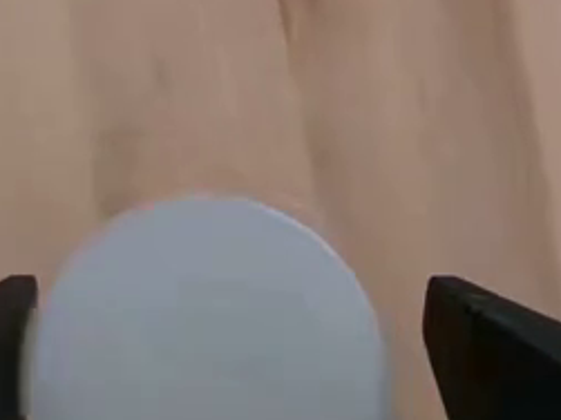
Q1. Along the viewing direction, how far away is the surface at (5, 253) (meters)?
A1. ~0.148 meters

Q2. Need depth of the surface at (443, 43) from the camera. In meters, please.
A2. ~0.163 meters

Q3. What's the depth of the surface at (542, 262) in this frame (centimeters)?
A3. ~16.3 centimeters

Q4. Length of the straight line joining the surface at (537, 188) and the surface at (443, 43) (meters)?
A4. ~0.037 meters

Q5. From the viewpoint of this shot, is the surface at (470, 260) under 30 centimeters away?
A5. yes

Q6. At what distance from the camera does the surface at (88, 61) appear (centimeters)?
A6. ~15.3 centimeters

